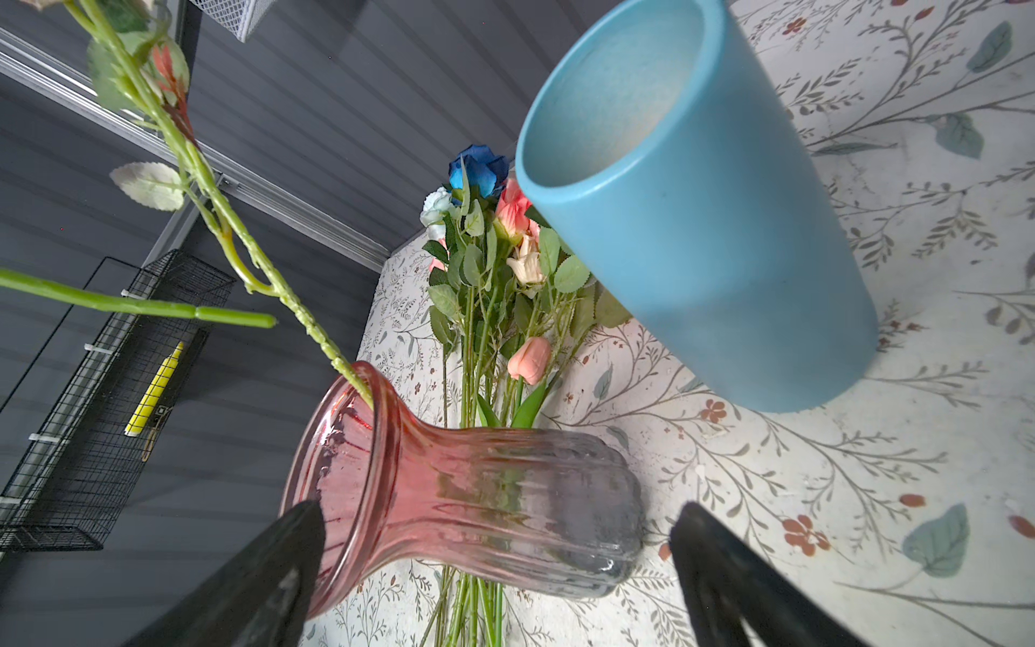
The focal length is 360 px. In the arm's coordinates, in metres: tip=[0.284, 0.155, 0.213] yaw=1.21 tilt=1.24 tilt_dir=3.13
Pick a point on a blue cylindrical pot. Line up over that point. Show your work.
Blue cylindrical pot: pixel (699, 213)
Where the gripper would land: (752, 568)
Error right in the image ~ 0.068 m (measured parallel to the ground, though from here the point appears left of the landing spot)
Error up in the image ~ 0.070 m
Image right, in the arm's axes = (cos(yaw), sin(yaw)) = (cos(1.21), sin(1.21)) = (0.353, 0.936)
Image up, in the arm's axes = (-sin(yaw), cos(yaw)) = (-0.936, 0.353)
Move = error right * image right + error up * image up = 0.068 * (0.353, 0.936) + 0.070 * (-0.936, 0.353) = (-0.042, 0.088) m
New position = tip + move = (0.284, 0.155) + (-0.042, 0.088) = (0.242, 0.243) m
Distance to move = sqrt((-0.042)**2 + 0.088**2) = 0.098 m
Lined up before moving (within 0.02 m)? 0.098 >= 0.02, so no
